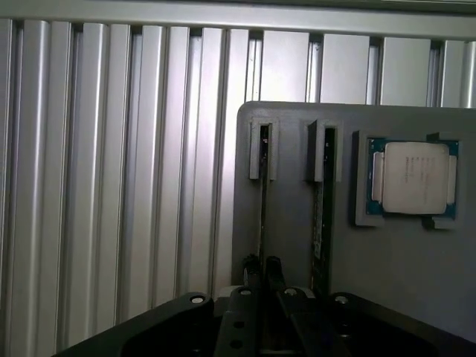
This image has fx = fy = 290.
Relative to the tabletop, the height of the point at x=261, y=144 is 0.027 m.
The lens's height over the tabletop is 0.194 m.
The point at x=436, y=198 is 0.021 m above the tabletop.
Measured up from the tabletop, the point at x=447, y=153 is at 0.021 m.
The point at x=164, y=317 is 0.106 m above the tabletop.
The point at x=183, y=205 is 0.000 m above the tabletop.
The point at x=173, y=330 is 0.105 m above the tabletop.
